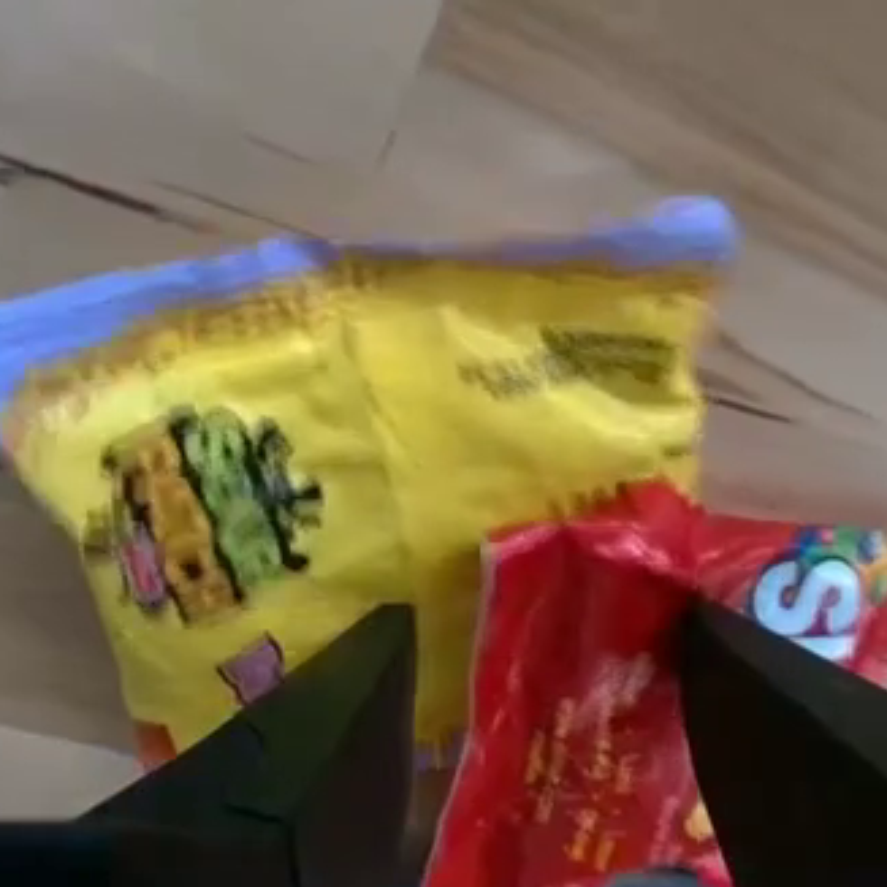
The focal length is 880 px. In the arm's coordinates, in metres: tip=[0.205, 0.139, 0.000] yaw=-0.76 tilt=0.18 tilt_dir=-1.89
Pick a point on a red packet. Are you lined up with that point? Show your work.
Red packet: pixel (581, 733)
Where the gripper would land: (560, 639)
Offset right in the picture: about 0.002 m
Offset up in the picture: about -0.011 m
Picture right, in the arm's axes = (cos(yaw), sin(yaw)) = (cos(-0.76), sin(-0.76)) = (0.725, -0.689)
Picture up, in the arm's axes = (-sin(yaw), cos(yaw)) = (0.689, 0.725)
Move = offset right * picture right + offset up * picture up = 0.002 * (0.725, -0.689) + (-0.011) * (0.689, 0.725) = (-0.006, -0.009) m
Goal = tip + move = (0.205, 0.139) + (-0.006, -0.009) = (0.199, 0.130) m
Length of the move = sqrt((-0.006)^2 + (-0.009)^2) = 0.011 m
Lined up (within 0.02 m)? 0.011 < 0.02, so yes
